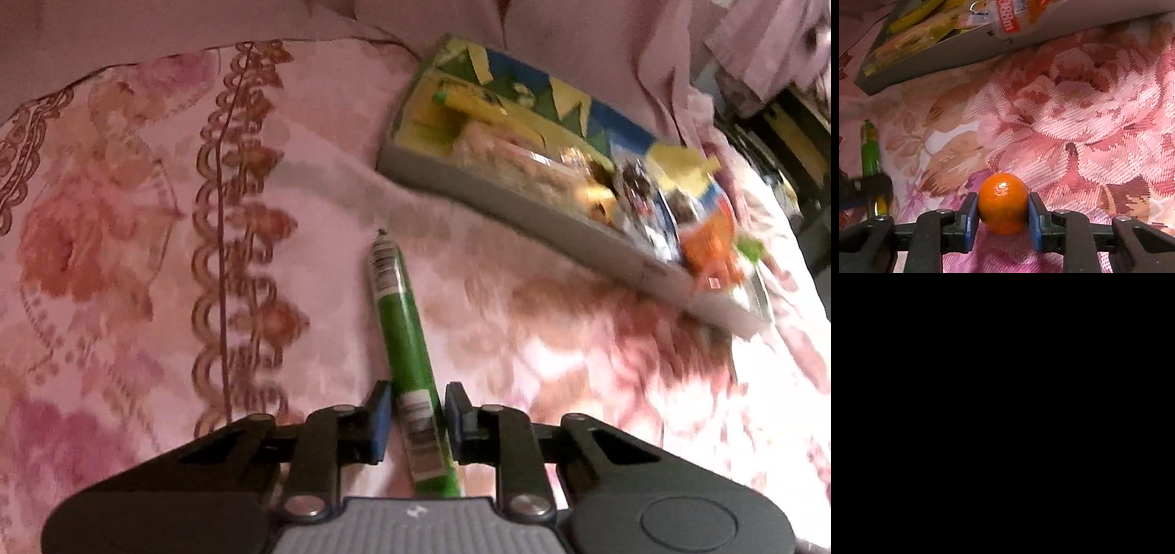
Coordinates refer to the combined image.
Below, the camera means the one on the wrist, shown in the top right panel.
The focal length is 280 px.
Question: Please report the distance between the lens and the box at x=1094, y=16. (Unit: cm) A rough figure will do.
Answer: 19 cm.

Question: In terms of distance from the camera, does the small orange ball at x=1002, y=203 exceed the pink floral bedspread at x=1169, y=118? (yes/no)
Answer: no

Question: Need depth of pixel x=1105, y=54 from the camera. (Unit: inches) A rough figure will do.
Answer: Somewhere near 8 in.

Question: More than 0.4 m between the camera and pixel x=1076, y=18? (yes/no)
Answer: no

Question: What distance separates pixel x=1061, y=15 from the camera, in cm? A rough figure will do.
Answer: It's about 19 cm away.

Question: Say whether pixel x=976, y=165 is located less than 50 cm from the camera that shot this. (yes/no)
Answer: yes

